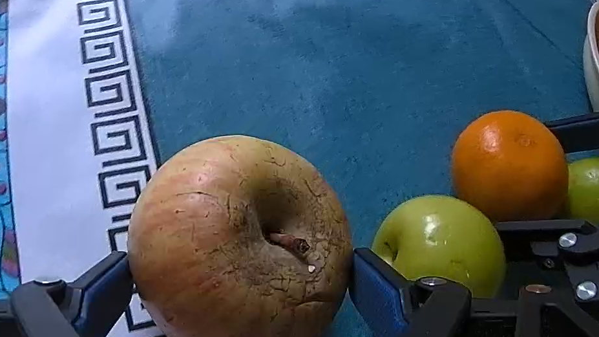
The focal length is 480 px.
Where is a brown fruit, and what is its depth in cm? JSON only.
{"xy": [240, 249], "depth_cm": 12.2}
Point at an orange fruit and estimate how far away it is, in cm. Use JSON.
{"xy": [509, 167], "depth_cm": 18.5}
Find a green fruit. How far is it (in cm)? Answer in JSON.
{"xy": [434, 234], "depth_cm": 15.6}
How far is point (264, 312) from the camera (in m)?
0.119
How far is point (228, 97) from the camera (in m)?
0.226
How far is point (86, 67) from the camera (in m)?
0.223
